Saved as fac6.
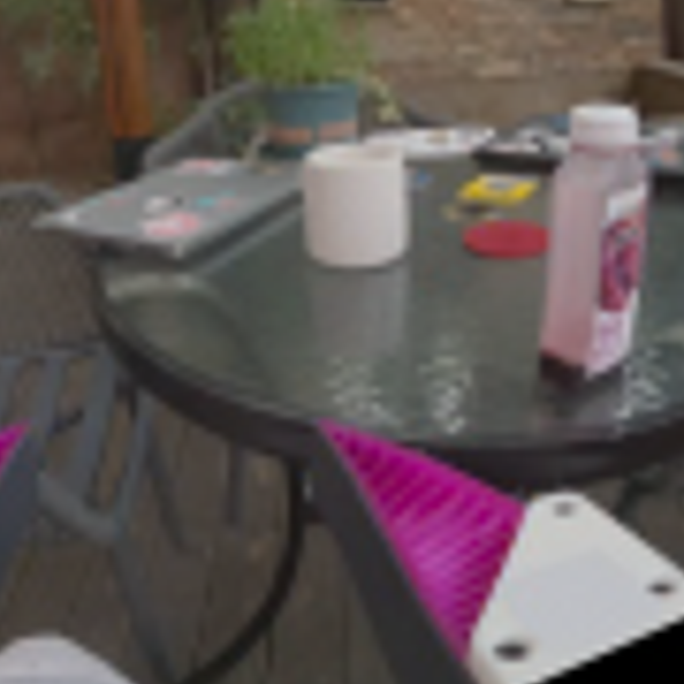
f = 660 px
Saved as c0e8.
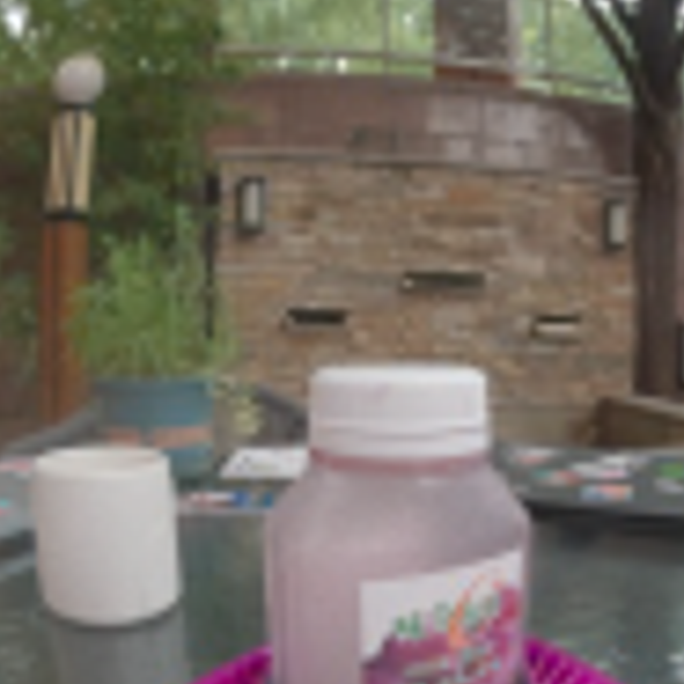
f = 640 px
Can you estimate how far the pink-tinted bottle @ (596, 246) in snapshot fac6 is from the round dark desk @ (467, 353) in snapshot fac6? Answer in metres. Looks like 0.117 m.
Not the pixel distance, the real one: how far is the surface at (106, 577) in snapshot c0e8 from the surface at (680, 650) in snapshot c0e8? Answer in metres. Roughly 0.328 m.
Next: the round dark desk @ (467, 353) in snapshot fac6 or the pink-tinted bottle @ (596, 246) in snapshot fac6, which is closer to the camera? The pink-tinted bottle is the nearer one.
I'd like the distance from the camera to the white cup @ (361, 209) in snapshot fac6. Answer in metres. The white cup @ (361, 209) in snapshot fac6 sits about 0.567 m away.
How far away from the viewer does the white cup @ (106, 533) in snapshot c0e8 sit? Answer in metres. Depth: 0.338 m.
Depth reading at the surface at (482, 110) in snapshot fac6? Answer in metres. The camera is 3.623 m from the surface at (482, 110) in snapshot fac6.
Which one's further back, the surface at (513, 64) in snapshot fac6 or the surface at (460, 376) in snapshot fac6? The surface at (513, 64) in snapshot fac6 is further.
